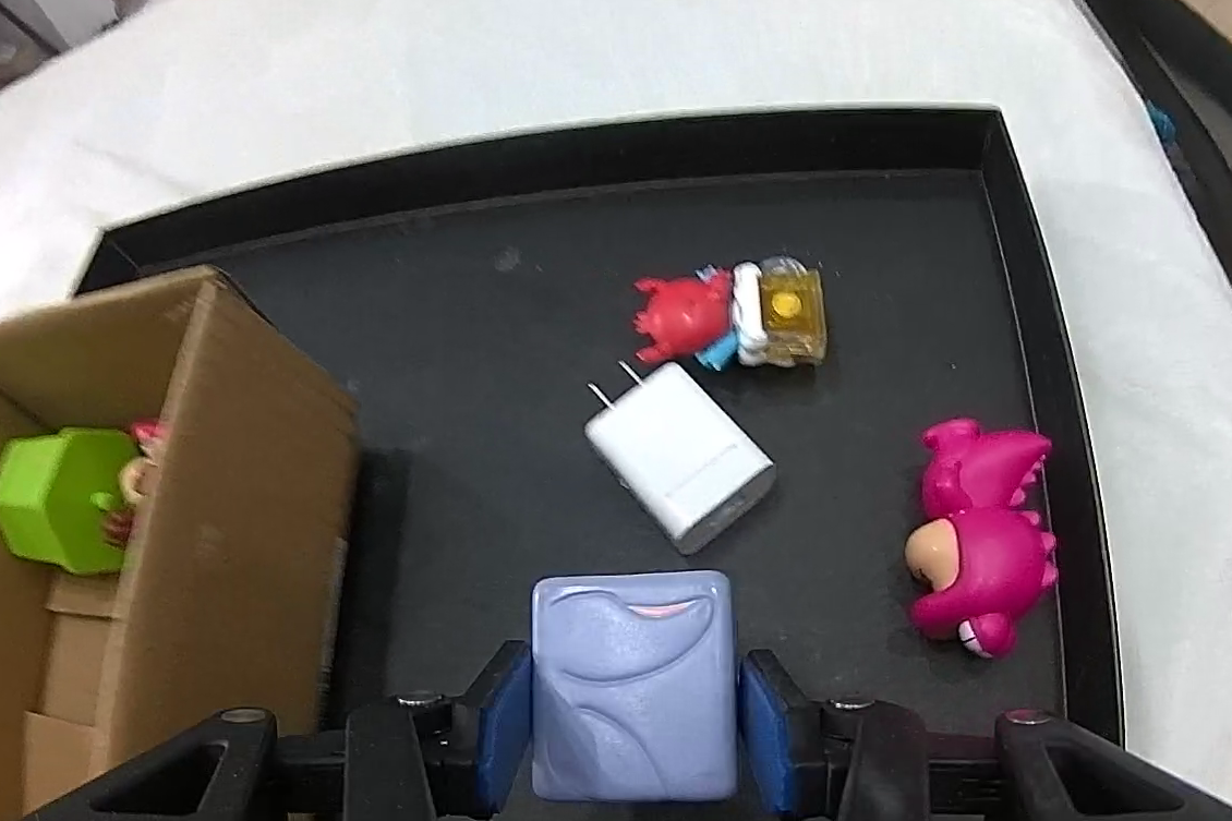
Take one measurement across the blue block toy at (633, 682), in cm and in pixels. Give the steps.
Real span ≈ 3.7 cm
Opposite edges: (633, 575), (635, 802)
Span in pixels = √((635 − 633)² + (802 − 575)²) = 227 px
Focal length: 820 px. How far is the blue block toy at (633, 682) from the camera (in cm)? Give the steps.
Distance = focal length × real span / span in pixels = 820 × 3.7 / 227 = 13.4 cm
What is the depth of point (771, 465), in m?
0.236
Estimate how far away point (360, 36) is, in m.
0.412
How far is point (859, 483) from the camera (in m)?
0.246
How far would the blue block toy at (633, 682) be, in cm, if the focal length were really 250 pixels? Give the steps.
Distance = focal length × real span / span in pixels = 250 × 3.7 / 227 = 4.1 cm
